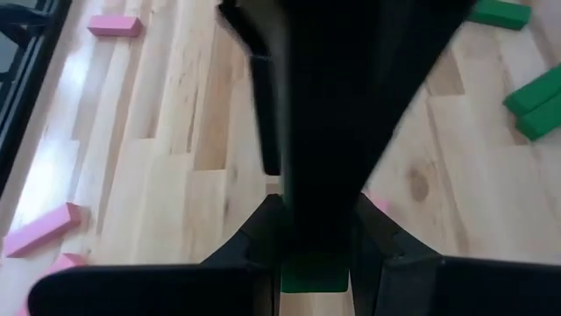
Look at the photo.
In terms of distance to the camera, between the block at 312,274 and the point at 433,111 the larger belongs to the point at 433,111.
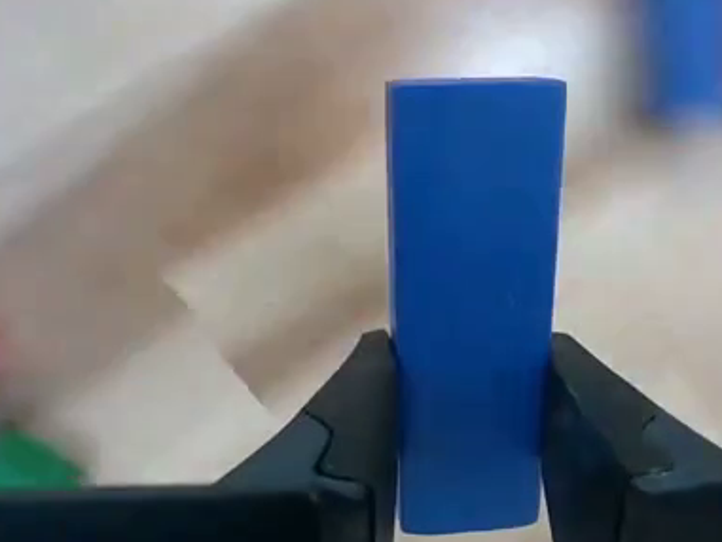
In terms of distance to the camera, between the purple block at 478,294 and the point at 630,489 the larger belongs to the purple block at 478,294.
